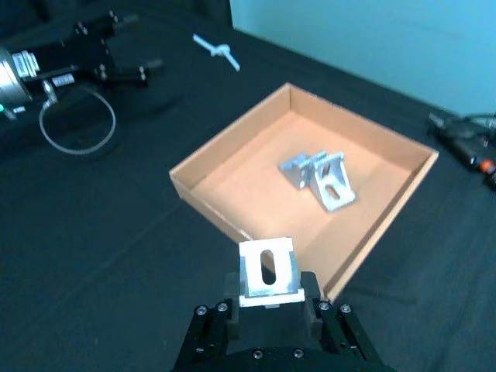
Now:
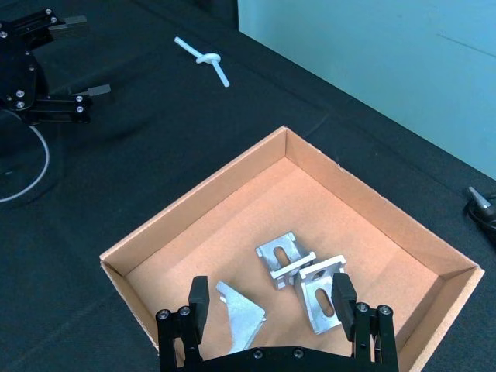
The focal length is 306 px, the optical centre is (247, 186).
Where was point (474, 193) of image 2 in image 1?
[433, 118]
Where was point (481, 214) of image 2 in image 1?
[438, 130]
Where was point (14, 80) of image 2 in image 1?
[97, 59]
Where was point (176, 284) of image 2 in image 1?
[223, 195]
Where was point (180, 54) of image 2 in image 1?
[196, 51]
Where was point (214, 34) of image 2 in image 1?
[221, 34]
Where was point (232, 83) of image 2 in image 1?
[241, 66]
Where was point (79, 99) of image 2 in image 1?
[141, 70]
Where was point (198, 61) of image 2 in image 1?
[212, 54]
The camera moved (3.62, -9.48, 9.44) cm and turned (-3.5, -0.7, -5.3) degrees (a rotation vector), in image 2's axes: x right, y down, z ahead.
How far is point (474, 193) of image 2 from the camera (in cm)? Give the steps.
In image 1: (433, 118)
Lens distortion: small
With the camera's turn undone = (433, 118) rotated by (3.5, 0.7, 5.3) degrees = (447, 116)
Parallax in y = 116 − 193 = -77 px
Pixels from centre = 116 − 186 = -70 px
Depth = (focal length × move down − pixels from centre × move ahead) / parallax = (306 × (-9.48) − (-70) × 9.44) / (-77) = (-2900.88 − (-660.8)) / (-77) = -2240.08 / (-77) = 29.1 cm
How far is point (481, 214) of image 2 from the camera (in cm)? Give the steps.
In image 1: (438, 130)
Lens distortion: small
With the camera's turn undone = (438, 130) rotated by (3.5, 0.7, 5.3) degrees = (451, 128)
Parallax in y = 128 − 214 = -86 px
Pixels from centre = 128 − 186 = -58 px
Depth = (focal length × move down − pixels from centre × move ahead) / parallax = (306 × (-9.48) − (-58) × 9.44) / (-86) = (-2900.88 − (-547.52)) / (-86) = -2353.36 / (-86) = 27.4 cm
